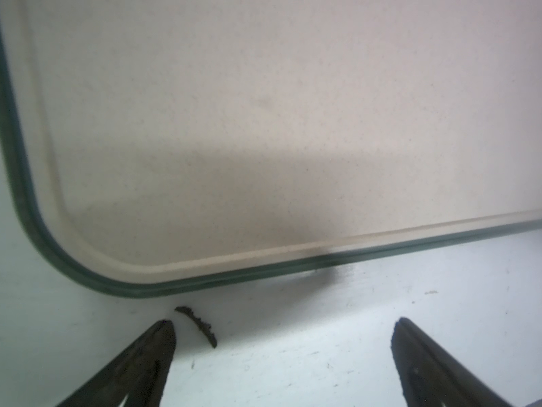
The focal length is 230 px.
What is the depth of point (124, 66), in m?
0.077
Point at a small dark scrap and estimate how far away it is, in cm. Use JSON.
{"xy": [205, 327], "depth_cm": 9.9}
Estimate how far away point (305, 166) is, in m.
0.100
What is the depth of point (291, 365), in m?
0.116
